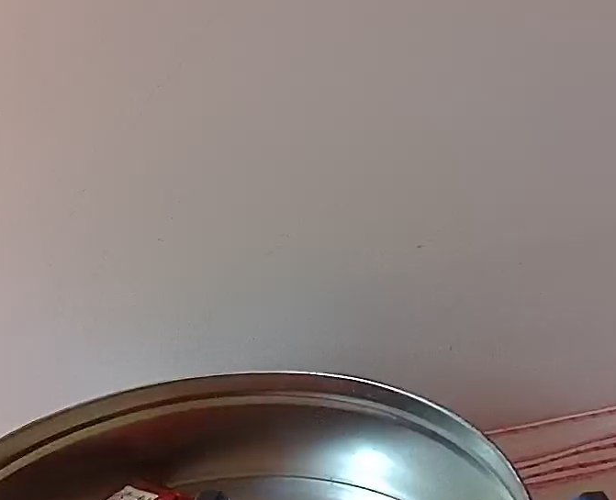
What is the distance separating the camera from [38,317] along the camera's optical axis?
0.36 meters

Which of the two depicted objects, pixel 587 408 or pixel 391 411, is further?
pixel 587 408

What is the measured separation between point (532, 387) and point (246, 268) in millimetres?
214

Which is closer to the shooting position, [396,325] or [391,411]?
[391,411]

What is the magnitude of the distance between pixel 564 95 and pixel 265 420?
10.77 inches

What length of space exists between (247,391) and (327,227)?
0.11m

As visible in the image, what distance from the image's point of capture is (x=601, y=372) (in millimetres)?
362

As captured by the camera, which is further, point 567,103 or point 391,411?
point 567,103

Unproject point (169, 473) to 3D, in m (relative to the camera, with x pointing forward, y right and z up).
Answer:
(0.304, -0.084, -0.126)

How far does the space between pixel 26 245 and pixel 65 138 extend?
0.07m

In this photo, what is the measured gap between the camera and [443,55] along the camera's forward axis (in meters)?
0.33

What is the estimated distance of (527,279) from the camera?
36.0 cm

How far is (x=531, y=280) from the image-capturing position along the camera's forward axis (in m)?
0.36

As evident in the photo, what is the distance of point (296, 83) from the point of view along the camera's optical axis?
33.7 cm

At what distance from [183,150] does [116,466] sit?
19.1 cm

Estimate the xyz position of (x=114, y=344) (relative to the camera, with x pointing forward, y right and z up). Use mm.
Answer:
(363, -132, -59)

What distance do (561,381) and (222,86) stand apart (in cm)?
30.2

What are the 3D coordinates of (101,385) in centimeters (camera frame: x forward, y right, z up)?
(36.8, -14.6, -8.8)

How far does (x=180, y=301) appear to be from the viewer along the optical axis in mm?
361

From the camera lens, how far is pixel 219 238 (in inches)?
13.96

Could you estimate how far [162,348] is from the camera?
36.6cm
